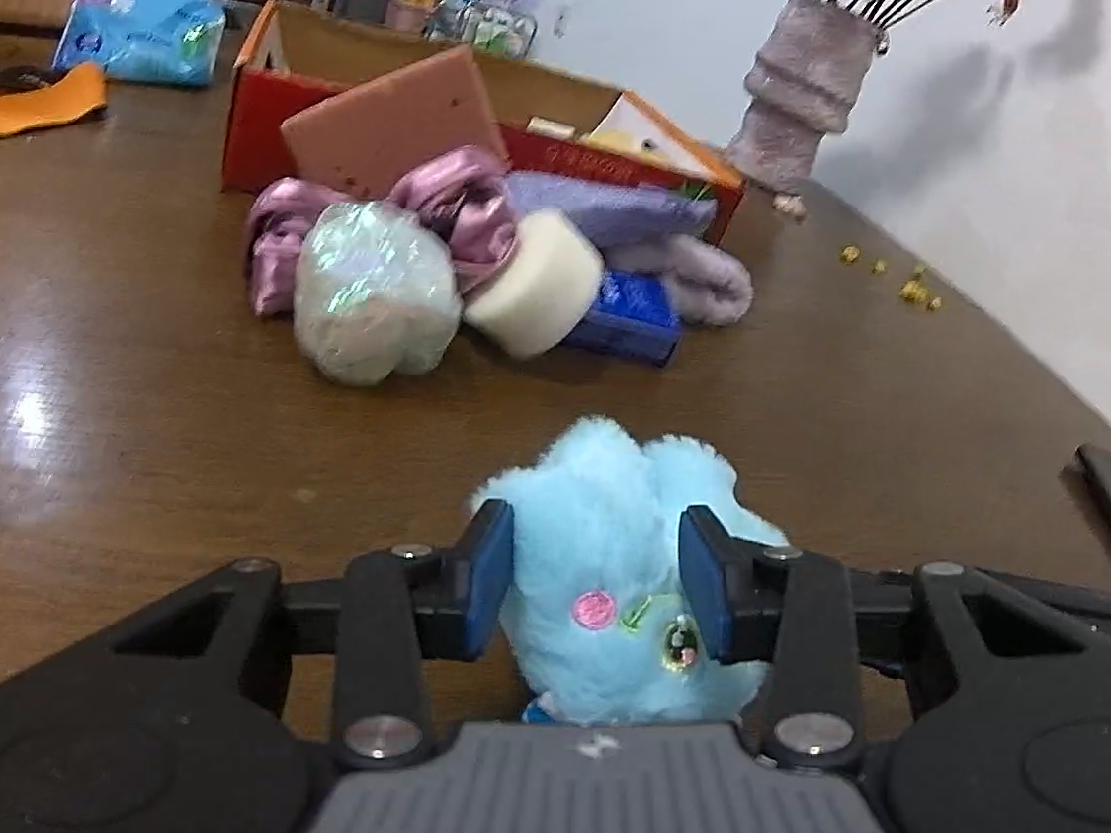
### To get to the pink sponge block @ (398, 126) in this view, which way must the blue packet @ (631, 314) slide, left or right?
[1] right
[2] left
[2] left

### Horizontally in the photo, is the path from the iridescent bath puff @ (374, 304) to the purple towel @ (606, 206) to the right or to the left?
[1] left
[2] right
[2] right

### For moving the fluffy light-blue plush toy @ (616, 571) to the cream sponge roll @ (532, 294), state the direction in the image: up or down.
[1] up
[2] down
[1] up

### which way does the open red cardboard box @ (260, 117) need to move to get to the cream sponge roll @ (532, 294)? left or right?
[1] left
[2] right
[2] right

### Compared with 70 mm, is the cream sponge roll @ (532, 294) wider?
[1] Yes
[2] No
[2] No

### If we moved the blue tissue pack @ (140, 33) instead of the camera, which way sideways would it need to go to be horizontally centred in the photo?
[1] right
[2] left
[1] right

